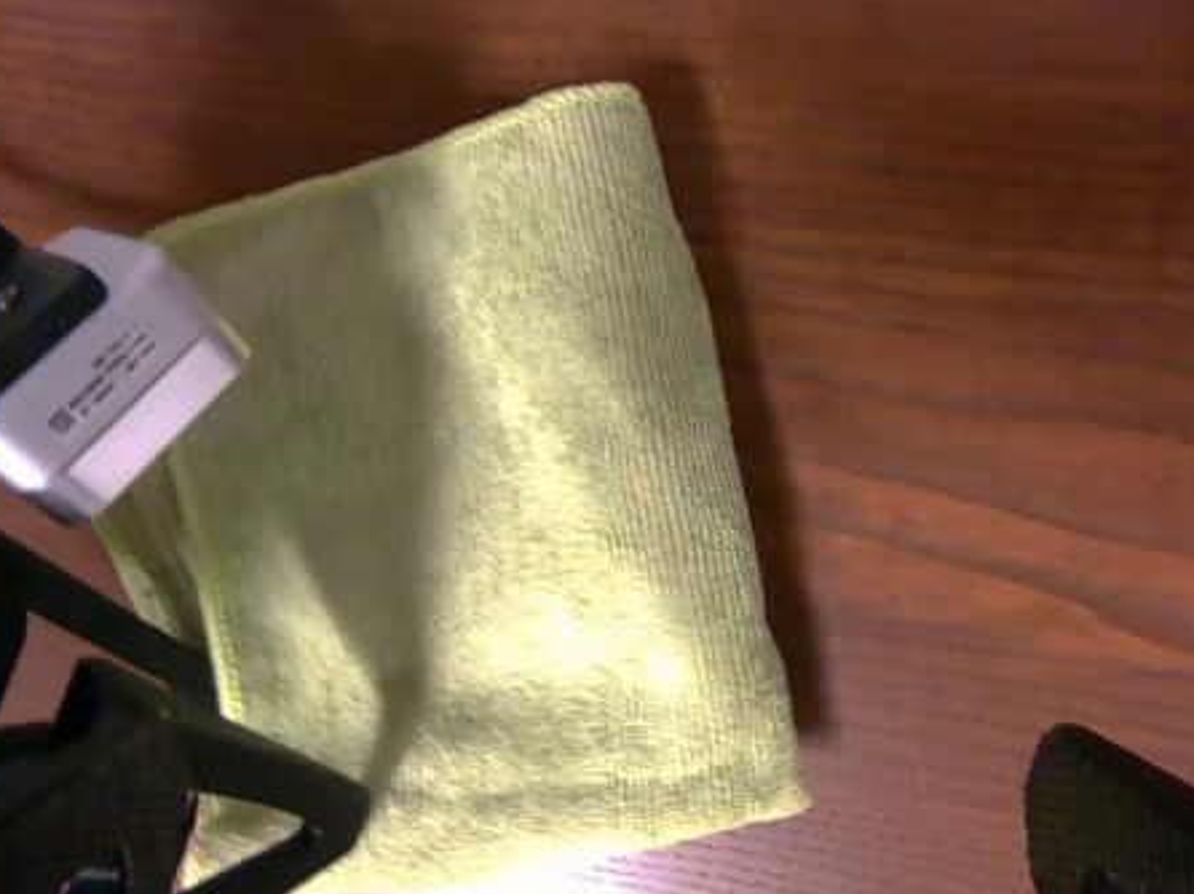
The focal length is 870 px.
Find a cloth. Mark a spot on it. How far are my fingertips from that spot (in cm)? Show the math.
Where the fingertips would meet: pixel (595, 791), depth ≈ 9.5 cm
Cloth: pixel (472, 504), depth ≈ 20.6 cm
Ahead = object depth − fingertip depth = 20.6 − 9.5 = 11.1 cm
Right of the fingertips ≈ -2.9 cm
Down from the fingertips ≈ -2.7 cm
Total distance = √(ahead² + right² + down²) = √(11.1² + (-2.9)² + (-2.7)²) = 11.8 cm
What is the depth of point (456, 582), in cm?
20.9
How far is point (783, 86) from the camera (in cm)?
20.0
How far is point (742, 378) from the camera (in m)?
0.206
